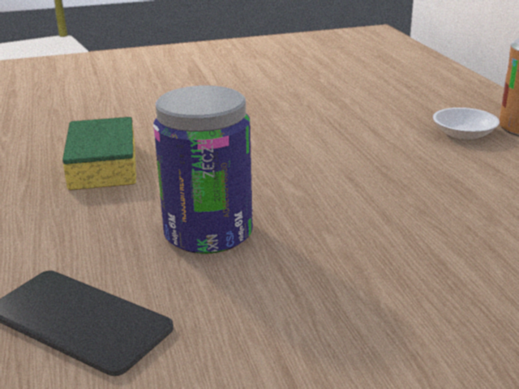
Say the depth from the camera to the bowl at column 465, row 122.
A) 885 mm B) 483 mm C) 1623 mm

A) 885 mm

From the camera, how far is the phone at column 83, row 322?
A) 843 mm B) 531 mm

B) 531 mm

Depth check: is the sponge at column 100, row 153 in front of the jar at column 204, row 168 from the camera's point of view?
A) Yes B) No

B) No

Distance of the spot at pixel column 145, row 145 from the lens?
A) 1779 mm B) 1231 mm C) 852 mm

C) 852 mm

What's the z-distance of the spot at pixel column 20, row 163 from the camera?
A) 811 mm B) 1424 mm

A) 811 mm

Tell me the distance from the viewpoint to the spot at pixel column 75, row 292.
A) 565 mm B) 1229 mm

A) 565 mm

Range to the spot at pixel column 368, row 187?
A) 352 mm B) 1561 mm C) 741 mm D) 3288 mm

C) 741 mm

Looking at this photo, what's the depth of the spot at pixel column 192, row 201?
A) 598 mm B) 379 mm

A) 598 mm

